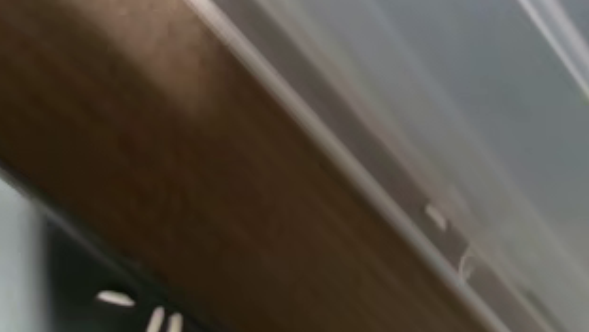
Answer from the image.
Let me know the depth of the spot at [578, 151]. 13.6 cm
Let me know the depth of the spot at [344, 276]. 12.4 cm
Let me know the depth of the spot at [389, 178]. 12.5 cm
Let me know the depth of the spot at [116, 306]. 11.4 cm
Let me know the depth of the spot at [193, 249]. 11.4 cm
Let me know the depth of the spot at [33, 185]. 10.5 cm
